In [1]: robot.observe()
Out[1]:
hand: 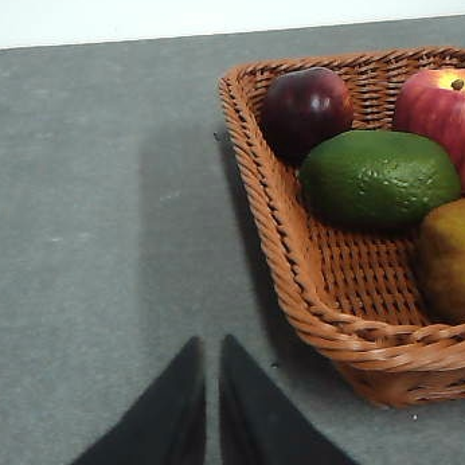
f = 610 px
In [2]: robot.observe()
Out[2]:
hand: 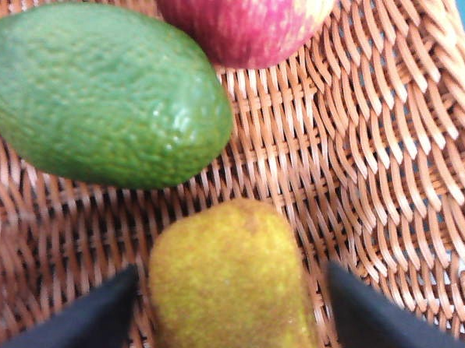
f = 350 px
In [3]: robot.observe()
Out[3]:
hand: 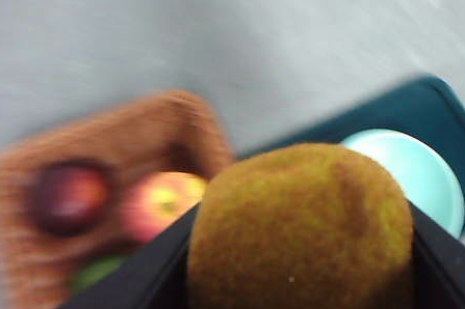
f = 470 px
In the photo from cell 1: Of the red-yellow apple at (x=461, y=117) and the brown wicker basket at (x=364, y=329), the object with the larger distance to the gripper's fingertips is the red-yellow apple.
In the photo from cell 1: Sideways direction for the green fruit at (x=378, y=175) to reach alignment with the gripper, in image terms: left.
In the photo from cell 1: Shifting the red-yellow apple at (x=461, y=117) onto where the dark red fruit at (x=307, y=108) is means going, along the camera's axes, 3 inches to the left, 0 inches up and 2 inches forward.
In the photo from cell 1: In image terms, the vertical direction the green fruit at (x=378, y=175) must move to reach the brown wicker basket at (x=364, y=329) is down.
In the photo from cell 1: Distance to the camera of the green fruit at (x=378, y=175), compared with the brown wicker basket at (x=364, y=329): farther.
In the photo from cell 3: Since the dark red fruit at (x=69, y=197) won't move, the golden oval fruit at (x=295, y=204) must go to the left in the image to meet it.
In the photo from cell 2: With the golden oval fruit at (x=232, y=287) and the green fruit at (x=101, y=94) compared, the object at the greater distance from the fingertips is the green fruit.
